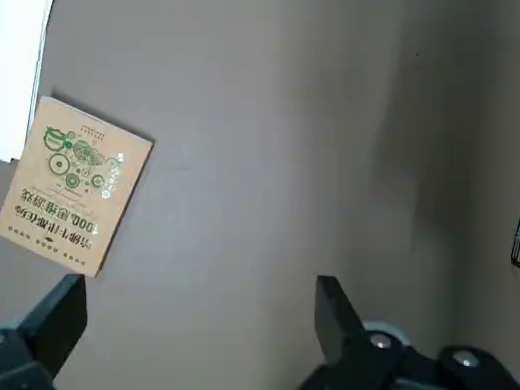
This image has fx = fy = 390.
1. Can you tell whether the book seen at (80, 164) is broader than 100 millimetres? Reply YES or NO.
YES
